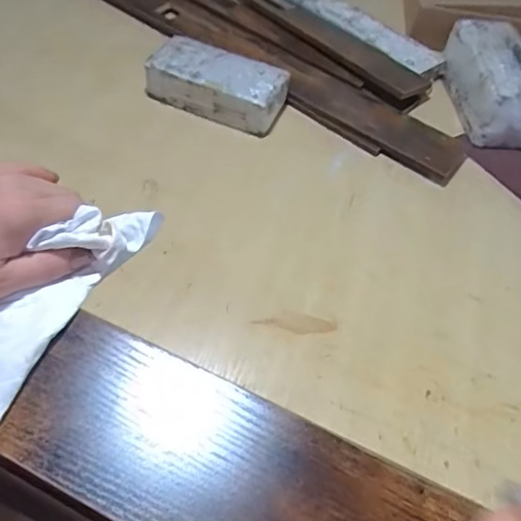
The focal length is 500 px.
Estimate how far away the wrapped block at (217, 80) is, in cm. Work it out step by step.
Opposite edges: (145, 62), (283, 107)
Physical size ≈ 22.4 cm
Size in the image = sqrt((283 - 145)^2 + (107 - 62)^2) = 145 px
Distance from the camera = focal length * physical size / size in the image = 500 * 22.4 / 145 = 77.2 cm
